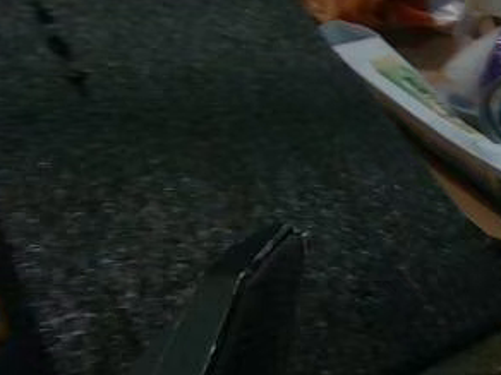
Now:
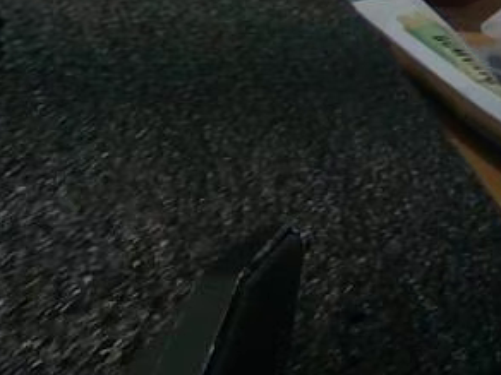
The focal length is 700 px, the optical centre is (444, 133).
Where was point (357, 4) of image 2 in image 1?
[338, 50]
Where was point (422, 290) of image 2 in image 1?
[411, 274]
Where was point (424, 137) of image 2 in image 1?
[404, 161]
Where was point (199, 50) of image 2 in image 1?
[230, 94]
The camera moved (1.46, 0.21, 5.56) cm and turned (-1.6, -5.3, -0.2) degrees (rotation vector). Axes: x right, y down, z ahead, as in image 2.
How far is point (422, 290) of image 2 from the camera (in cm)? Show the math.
In image 1: (411, 274)
Lens distortion: small
Corrected for the turn = (411, 274) rotated by (1.6, 5.3, 0.2) degrees = (475, 254)
Parallax in x = 475 - 422 = 53 px
Pixels from centre = 475 - 444 = 31 px
Depth = (focal length × move right - pixels from centre × move ahead) / parallax = (700 × 1.46 - 31 × 5.56) / 53 = (1022 - 172.36) / 53 = 849.64 / 53 = 16.0 cm
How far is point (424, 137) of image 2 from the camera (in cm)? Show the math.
In image 1: (404, 161)
Lens distortion: small
Corrected for the turn = (404, 161) rotated by (1.6, 5.3, 0.2) degrees = (469, 141)
Parallax in x = 469 - 424 = 45 px
Pixels from centre = 469 - 444 = 25 px
Depth = (focal length × move right - pixels from centre × move ahead) / parallax = (700 × 1.46 - 25 × 5.56) / 45 = (1022 - 139) / 45 = 883 / 45 = 19.6 cm
